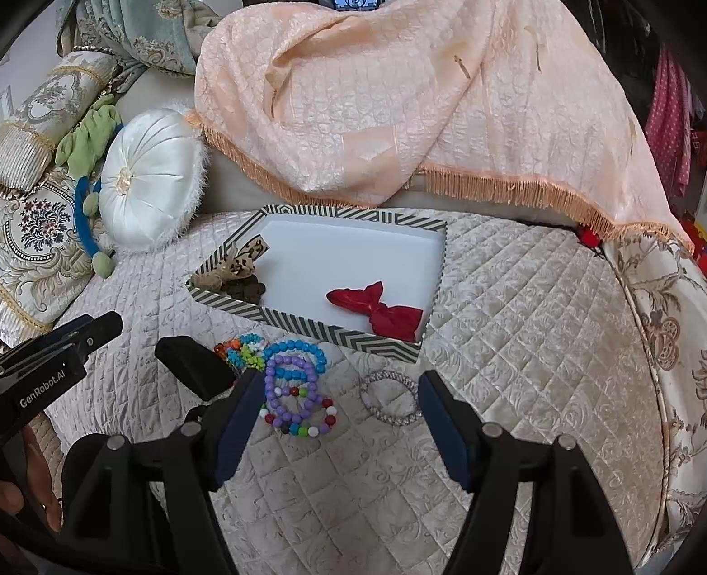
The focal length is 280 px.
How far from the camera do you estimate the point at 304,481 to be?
185 millimetres

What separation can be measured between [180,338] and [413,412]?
270mm

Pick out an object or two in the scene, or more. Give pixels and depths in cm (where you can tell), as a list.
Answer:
- black headband [192,363]: 24.8 cm
- striped tray [306,321]: 28.0 cm
- dark scrunchie [247,289]: 33.5 cm
- silver bracelet [389,399]
- red bow [379,304]: 30.4 cm
- leopard-print bow [235,263]: 31.9 cm

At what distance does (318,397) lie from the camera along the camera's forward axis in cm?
24.0

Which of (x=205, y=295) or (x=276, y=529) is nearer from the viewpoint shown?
(x=276, y=529)

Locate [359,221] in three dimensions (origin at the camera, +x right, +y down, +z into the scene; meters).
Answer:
(0.010, -0.107, 0.444)

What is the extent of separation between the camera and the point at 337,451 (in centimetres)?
20.5

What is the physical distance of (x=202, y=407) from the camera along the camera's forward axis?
0.223m

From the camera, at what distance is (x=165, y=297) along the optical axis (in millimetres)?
391

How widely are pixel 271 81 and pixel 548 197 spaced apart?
548 millimetres

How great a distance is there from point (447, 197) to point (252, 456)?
1.622 feet

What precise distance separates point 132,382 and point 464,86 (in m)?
0.660

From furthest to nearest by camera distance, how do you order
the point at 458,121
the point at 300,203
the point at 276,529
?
the point at 300,203, the point at 458,121, the point at 276,529

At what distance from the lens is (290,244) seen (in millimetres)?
439

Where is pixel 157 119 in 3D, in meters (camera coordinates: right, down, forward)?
(-0.434, -0.393, 0.424)

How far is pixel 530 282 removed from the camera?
332 mm

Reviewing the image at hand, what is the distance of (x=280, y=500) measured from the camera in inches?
6.78

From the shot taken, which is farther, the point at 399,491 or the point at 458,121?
the point at 458,121
